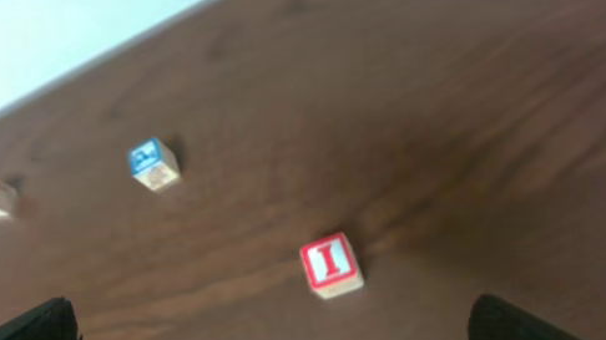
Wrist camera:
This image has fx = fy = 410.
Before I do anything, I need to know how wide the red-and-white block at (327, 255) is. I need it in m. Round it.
0.03 metres

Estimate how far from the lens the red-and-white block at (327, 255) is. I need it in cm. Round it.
25 centimetres

